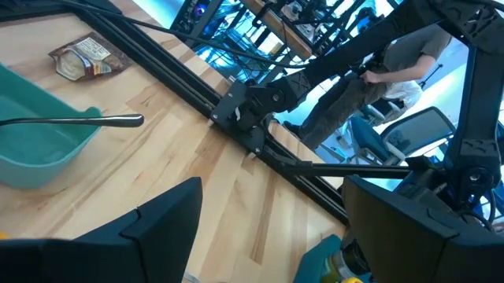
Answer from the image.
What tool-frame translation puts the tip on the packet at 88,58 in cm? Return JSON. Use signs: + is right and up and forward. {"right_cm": -25.1, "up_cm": 4.7, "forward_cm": 28.9}
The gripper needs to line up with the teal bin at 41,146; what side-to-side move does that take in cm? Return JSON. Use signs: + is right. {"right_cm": -24.8}
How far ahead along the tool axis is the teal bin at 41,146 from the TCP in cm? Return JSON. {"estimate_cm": 16.6}
